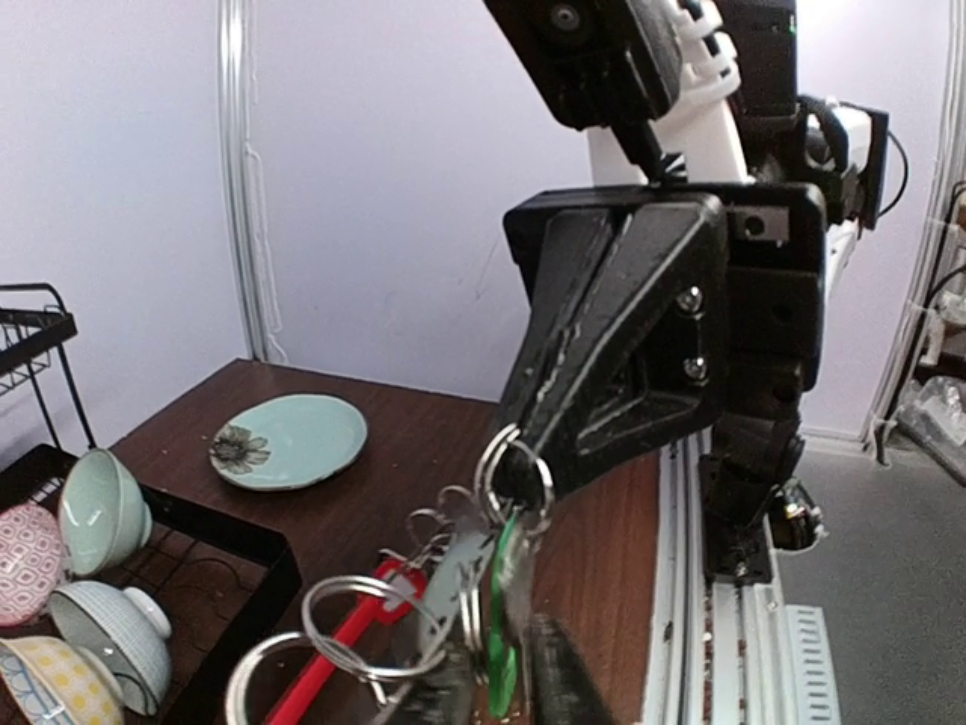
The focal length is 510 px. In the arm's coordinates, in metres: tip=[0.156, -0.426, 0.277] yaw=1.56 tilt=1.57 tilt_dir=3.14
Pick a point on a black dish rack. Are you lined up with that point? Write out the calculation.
Black dish rack: at (222, 573)
Spot straight below the gripper: (502, 636)
Offset right in the image: about -0.245 m
Offset up in the image: about 0.206 m
Image right, in the arm's axes = (cos(yaw), sin(yaw)) = (cos(1.56), sin(1.56)) = (0.011, 1.000)
Image up, in the arm's axes = (-sin(yaw), cos(yaw)) = (-1.000, 0.011)
Move = offset right * image right + offset up * image up = -0.245 * (0.011, 1.000) + 0.206 * (-1.000, 0.011) = (-0.209, -0.243) m
Target = tip + move = (0.156, -0.426) + (-0.209, -0.243) = (-0.053, -0.669) m
Length of the move = sqrt((-0.209)^2 + (-0.243)^2) = 0.321 m
Lined up (within 0.02 m)? 0.321 >= 0.02, so no
